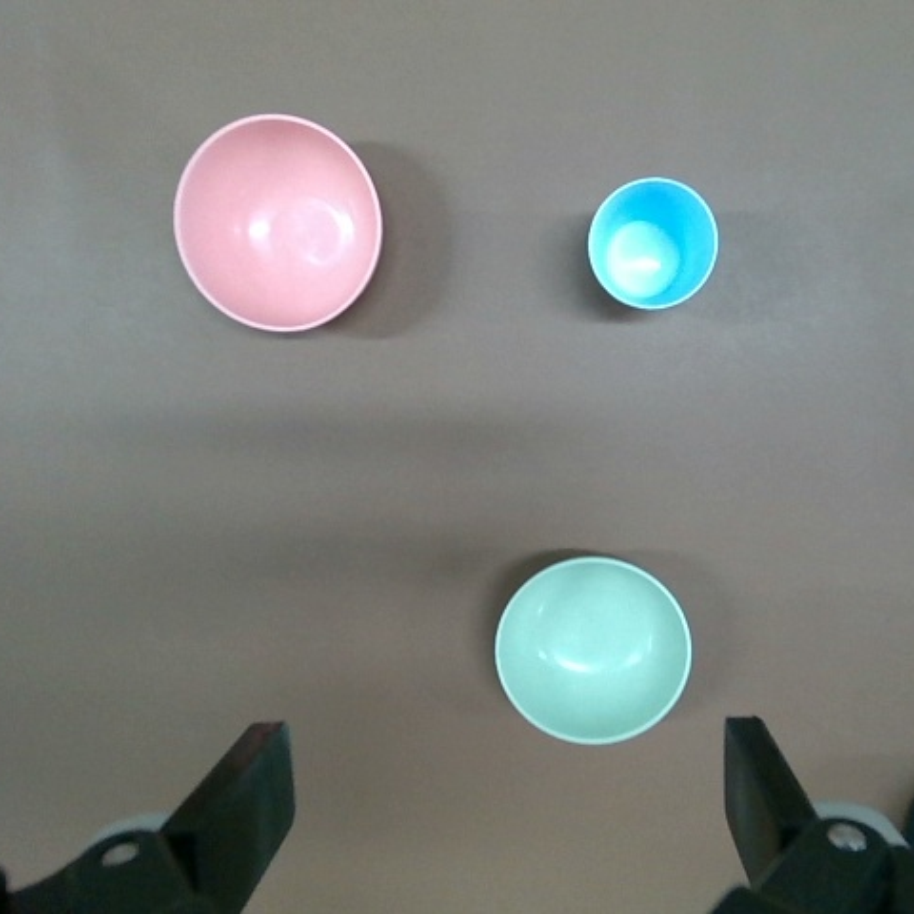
Along the image's vertical axis, the blue bowl seen at [654, 237] is displaced from the green bowl seen at [595, 636] in this direction: up.
Best lateral move for the gripper to clear the blue bowl seen at [654, 237]: left.
Relative to the green bowl seen at [595, 636], the gripper is on the left.
